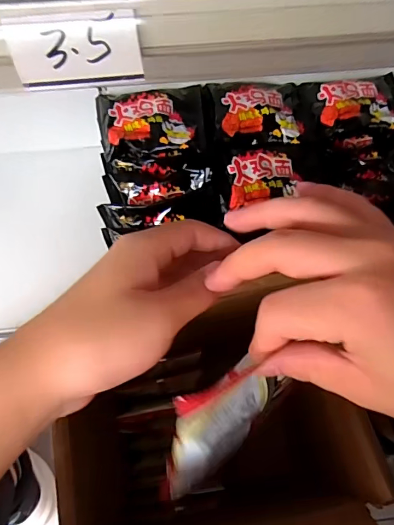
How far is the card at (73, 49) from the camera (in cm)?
23.1
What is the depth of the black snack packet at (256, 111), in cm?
64.1
